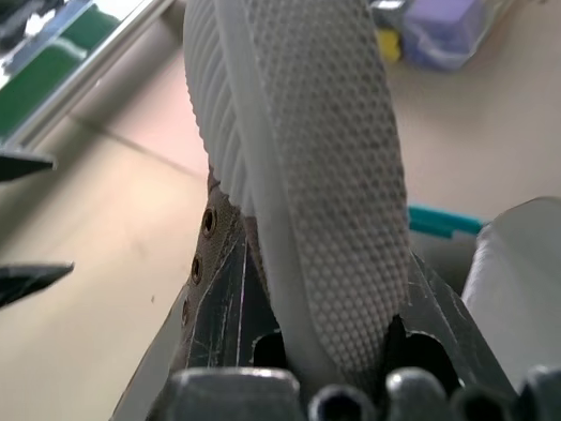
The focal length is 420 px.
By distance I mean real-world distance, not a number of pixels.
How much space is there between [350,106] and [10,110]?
1.312 feet

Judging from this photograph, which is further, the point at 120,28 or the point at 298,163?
the point at 120,28

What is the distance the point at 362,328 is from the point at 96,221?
0.352m

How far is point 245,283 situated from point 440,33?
13.43 inches

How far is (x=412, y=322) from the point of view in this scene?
6.3cm

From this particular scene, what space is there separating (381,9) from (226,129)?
335mm

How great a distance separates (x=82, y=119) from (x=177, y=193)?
17.4 cm

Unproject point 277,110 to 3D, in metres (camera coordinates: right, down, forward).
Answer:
(0.000, -0.015, 0.065)

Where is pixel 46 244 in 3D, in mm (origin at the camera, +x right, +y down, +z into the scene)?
(-203, 30, 366)

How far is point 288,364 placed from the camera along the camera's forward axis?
62 millimetres

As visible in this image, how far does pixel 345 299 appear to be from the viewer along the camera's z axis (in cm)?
6.1

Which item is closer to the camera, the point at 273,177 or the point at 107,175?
the point at 273,177

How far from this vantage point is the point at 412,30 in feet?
1.146

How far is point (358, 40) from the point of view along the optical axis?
0.067 meters

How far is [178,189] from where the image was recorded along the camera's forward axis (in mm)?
368

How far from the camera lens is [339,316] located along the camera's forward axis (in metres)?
0.061

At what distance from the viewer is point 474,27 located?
0.341 m

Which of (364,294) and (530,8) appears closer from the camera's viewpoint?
(364,294)

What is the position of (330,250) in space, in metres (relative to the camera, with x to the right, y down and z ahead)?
(0.007, 0.006, 0.061)

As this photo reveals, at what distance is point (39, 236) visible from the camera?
0.375m
